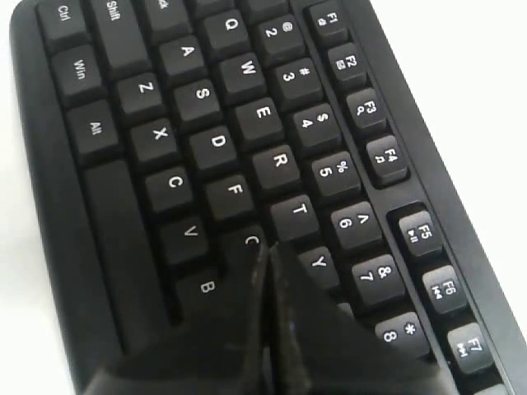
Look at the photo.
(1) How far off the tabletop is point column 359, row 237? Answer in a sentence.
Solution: Relative to the tabletop, the height of point column 359, row 237 is 2.1 cm.
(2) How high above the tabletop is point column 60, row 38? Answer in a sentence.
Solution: Point column 60, row 38 is 1.6 cm above the tabletop.
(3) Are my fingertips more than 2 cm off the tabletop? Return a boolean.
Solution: True.
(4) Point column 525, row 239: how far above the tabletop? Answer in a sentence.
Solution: Measured up from the tabletop, point column 525, row 239 is at 0.0 cm.
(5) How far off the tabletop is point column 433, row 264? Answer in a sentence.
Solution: Relative to the tabletop, the height of point column 433, row 264 is 2.0 cm.
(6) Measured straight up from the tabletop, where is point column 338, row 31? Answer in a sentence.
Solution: Relative to the tabletop, the height of point column 338, row 31 is 2.0 cm.
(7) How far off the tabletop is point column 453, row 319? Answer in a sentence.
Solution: Point column 453, row 319 is 2.2 cm above the tabletop.
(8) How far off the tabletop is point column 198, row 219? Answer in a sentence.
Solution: Point column 198, row 219 is 1.8 cm above the tabletop.
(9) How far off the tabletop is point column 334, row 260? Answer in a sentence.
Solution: Measured up from the tabletop, point column 334, row 260 is at 1.8 cm.
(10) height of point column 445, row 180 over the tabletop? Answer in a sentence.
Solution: Point column 445, row 180 is 1.9 cm above the tabletop.
